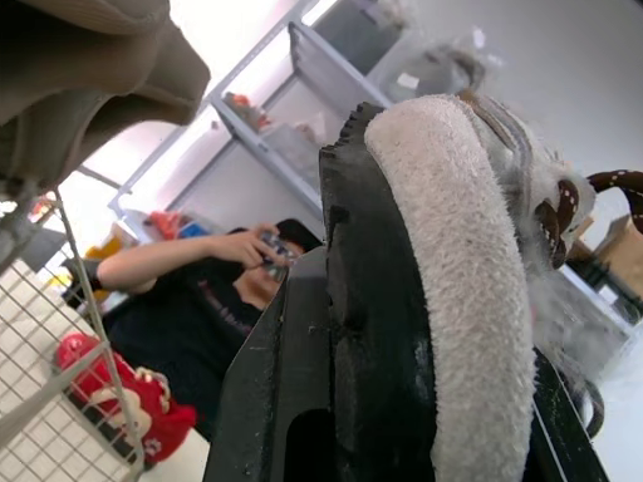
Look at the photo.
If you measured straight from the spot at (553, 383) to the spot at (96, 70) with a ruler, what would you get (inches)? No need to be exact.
6
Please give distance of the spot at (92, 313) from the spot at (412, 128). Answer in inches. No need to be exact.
8
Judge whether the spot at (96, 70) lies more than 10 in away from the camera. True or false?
False.
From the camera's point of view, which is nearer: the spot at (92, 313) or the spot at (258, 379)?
spot at (258, 379)
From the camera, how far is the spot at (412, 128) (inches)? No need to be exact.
3
